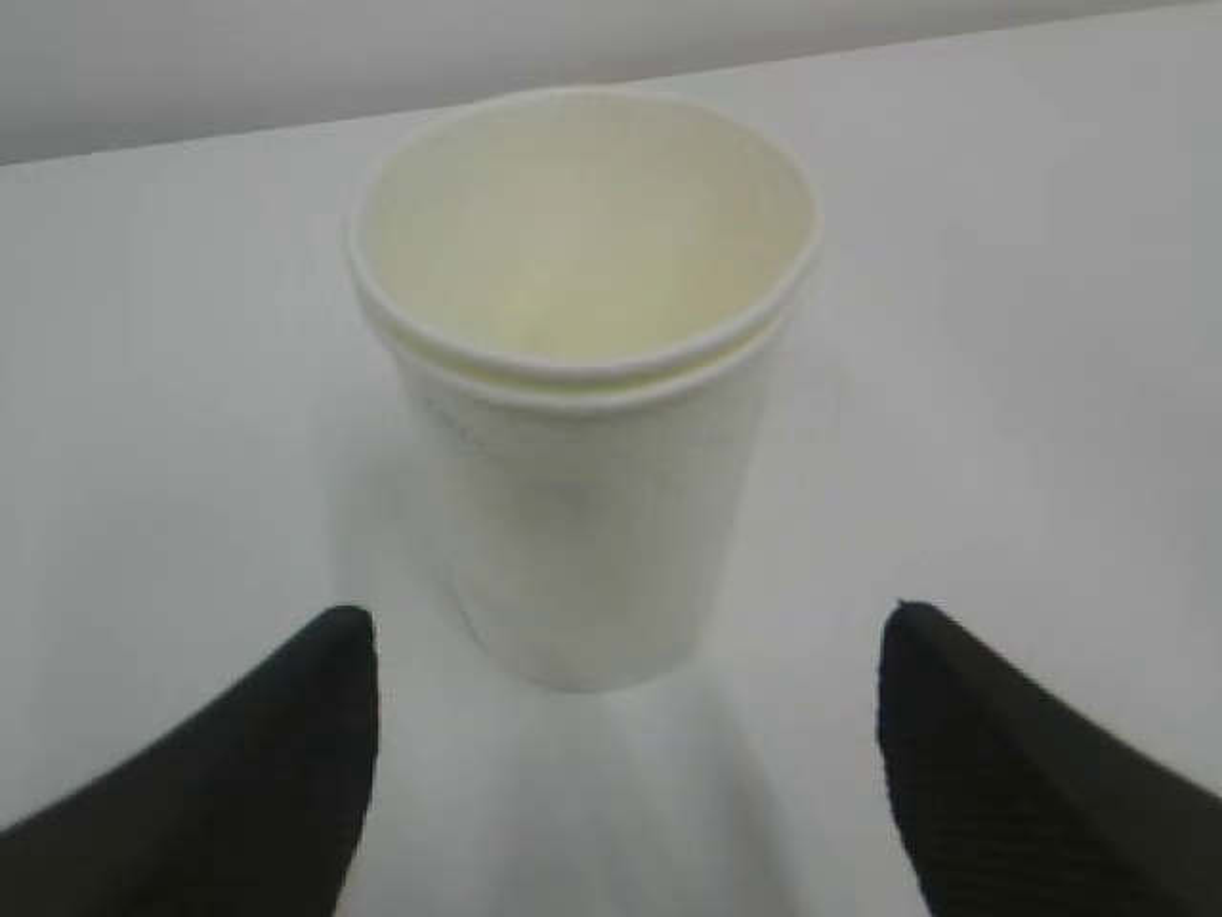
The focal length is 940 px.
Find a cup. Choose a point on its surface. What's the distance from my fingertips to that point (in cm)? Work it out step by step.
Where the fingertips would meet: at (632, 704), depth ≈ 12.0 cm
Cup: at (579, 262), depth ≈ 17.7 cm
Ahead = object depth - fingertip depth = 17.7 - 12.0 = 5.7 cm
Right of the fingertips ≈ -0.9 cm
Down from the fingertips ≈ -6.6 cm
Distance = √(ahead² + right² + down²) = √(5.7² + (-0.9)² + (-6.6)²) = 8.8 cm
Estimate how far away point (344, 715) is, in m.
0.107
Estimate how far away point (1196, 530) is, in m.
0.200
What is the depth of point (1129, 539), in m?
0.199
